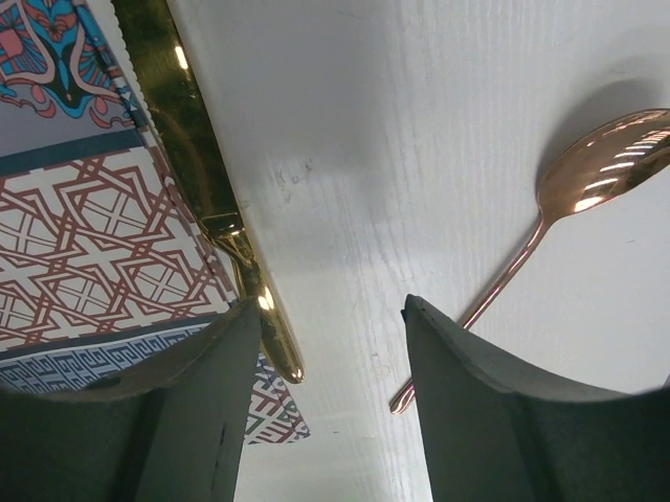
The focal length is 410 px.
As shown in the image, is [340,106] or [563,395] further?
[340,106]

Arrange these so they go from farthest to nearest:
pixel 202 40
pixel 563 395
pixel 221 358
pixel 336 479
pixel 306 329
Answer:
pixel 336 479, pixel 306 329, pixel 202 40, pixel 221 358, pixel 563 395

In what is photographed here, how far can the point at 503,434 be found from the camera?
0.209 feet

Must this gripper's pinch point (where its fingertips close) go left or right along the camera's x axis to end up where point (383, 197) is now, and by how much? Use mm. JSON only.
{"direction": "right", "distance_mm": 20}

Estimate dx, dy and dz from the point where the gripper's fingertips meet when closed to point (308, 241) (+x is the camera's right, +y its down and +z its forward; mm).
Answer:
(-10, -24, 25)

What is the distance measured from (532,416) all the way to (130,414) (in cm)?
5.4

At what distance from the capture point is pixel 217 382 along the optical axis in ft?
0.308

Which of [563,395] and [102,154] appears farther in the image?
[102,154]

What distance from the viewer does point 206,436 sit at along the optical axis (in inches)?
3.42

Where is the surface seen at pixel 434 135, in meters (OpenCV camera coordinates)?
(0.036, -0.044, 0.150)

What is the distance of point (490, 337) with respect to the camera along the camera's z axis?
224mm

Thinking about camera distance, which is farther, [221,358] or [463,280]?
[463,280]

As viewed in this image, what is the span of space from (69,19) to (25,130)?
0.137 ft

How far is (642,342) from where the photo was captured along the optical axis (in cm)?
23.8

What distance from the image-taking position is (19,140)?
0.136 metres

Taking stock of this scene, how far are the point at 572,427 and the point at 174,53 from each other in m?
0.136

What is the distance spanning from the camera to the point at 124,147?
14.0cm

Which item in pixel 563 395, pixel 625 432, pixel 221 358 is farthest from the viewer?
pixel 221 358

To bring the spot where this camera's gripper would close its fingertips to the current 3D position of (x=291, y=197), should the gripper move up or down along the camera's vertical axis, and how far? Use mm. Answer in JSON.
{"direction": "up", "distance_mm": 41}

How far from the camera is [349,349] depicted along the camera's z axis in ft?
0.723

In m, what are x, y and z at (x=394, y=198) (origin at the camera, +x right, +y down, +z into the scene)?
(0.023, -0.023, 0.165)

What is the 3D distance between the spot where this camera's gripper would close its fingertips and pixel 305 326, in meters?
0.061

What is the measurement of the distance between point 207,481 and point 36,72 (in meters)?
0.128

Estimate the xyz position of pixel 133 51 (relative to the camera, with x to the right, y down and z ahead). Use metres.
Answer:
(-0.061, -0.062, 0.123)

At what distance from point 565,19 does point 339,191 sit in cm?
9.3

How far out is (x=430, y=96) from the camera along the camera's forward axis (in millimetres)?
141

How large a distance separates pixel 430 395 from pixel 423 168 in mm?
86
